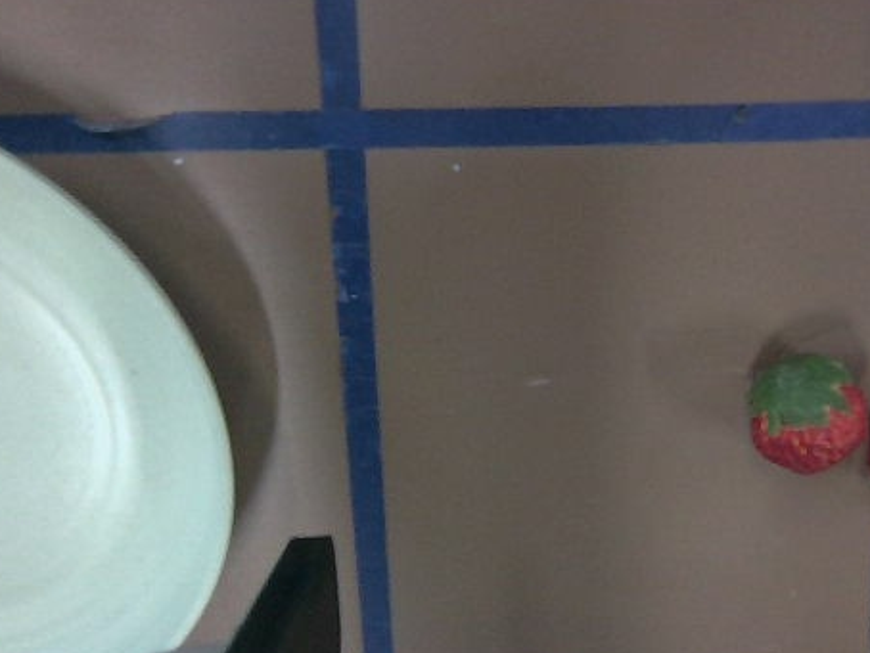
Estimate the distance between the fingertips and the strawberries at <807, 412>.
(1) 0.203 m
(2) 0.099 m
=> (2) 0.099 m
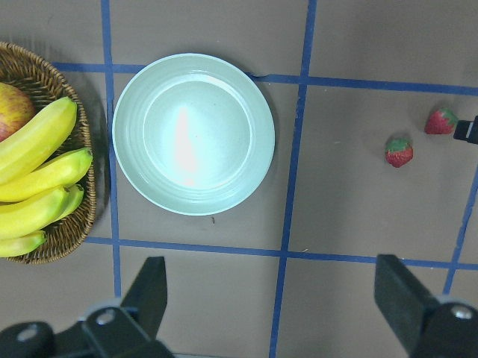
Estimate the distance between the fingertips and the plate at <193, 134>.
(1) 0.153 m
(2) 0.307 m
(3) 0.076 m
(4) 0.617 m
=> (2) 0.307 m
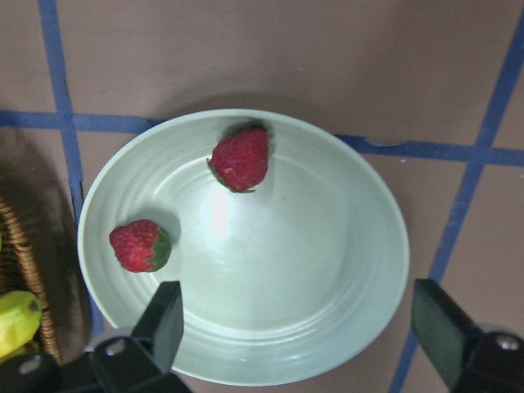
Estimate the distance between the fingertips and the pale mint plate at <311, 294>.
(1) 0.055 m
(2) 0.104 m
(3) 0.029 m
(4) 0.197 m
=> (2) 0.104 m
